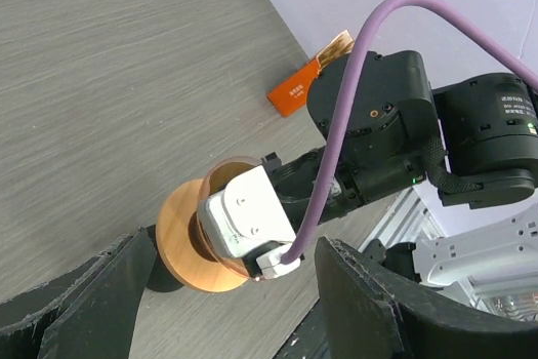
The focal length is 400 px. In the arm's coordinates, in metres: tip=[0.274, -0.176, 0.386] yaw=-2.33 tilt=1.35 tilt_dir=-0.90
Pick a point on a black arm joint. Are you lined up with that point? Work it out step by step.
Black arm joint: pixel (516, 111)
Spot straight below the gripper: (58, 333)
Error right in the picture ≈ 0.185 m
Error up in the picture ≈ 0.106 m
Picture right, in the arm's axes = (cos(yaw), sin(yaw)) = (cos(-2.33), sin(-2.33)) = (-0.688, -0.725)
Picture up, in the arm's axes = (-sin(yaw), cos(yaw)) = (0.725, -0.688)
Move = error right × picture right + error up × picture up = 0.185 × (-0.688, -0.725) + 0.106 × (0.725, -0.688) = (-0.050, -0.207) m
Goal = tip + move = (0.274, -0.176) + (-0.050, -0.207) = (0.224, -0.383) m
Distance to move = √((-0.050)² + (-0.207)²) = 0.213 m
Lined up (within 0.02 m)? 0.213 ≥ 0.02, so no
